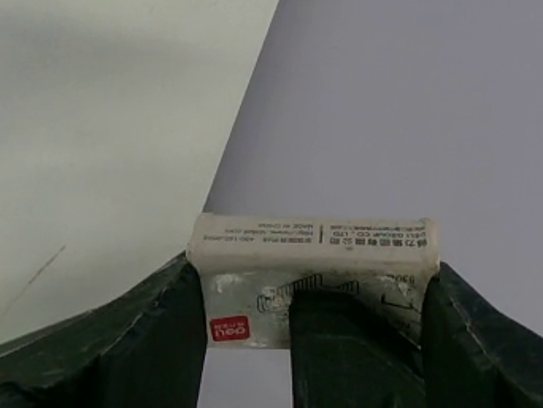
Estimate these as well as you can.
In camera coordinates, the surface at (434, 108) has a depth of 66.6 cm.
The surface at (111, 105) lies at a distance from the surface at (434, 108) of about 33.9 cm.
From the camera's viewpoint, the farther of the surface at (272, 204) and the surface at (111, 105) is the surface at (272, 204).
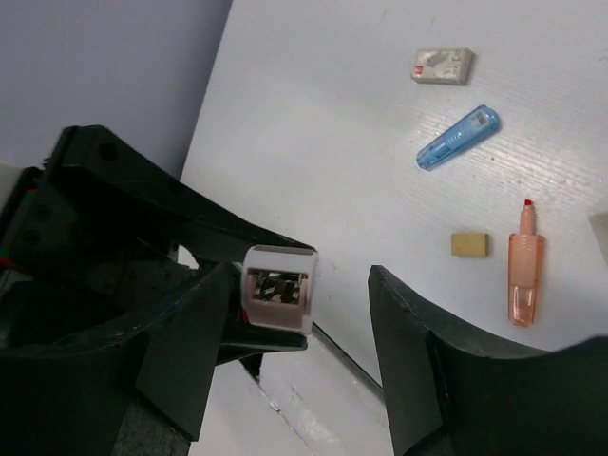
In camera coordinates, the surface at (526, 76) has a depth of 33.4 cm.
The surface at (461, 160) lies at a distance from the surface at (13, 191) of about 35.5 cm.
From the camera's viewpoint, the farther of the surface at (461, 160) and the surface at (13, 191) is the surface at (461, 160).
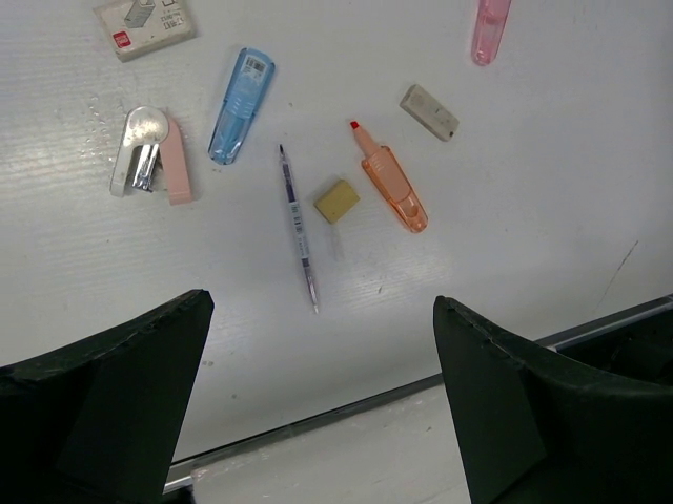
In camera coordinates, the surface at (338, 481) has a depth of 41.3 cm.
The surface at (486, 35) lies at a distance from the surface at (24, 124) of about 35.9 cm.
From the camera's viewpoint, the farther of the surface at (22, 209) and the surface at (620, 274) is the surface at (620, 274).
